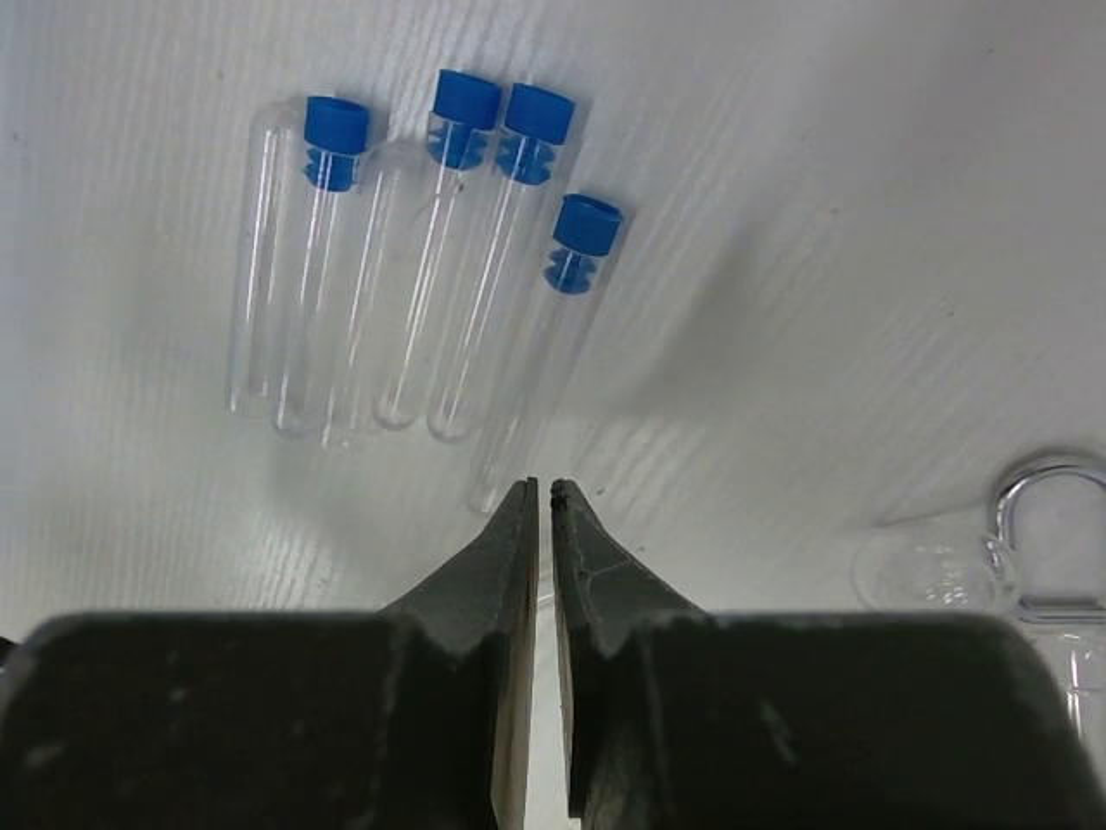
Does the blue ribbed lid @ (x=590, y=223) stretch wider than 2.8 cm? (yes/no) No.
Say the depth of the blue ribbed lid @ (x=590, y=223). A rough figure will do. From where the picture was taken, the blue ribbed lid @ (x=590, y=223) is about 14 cm away.
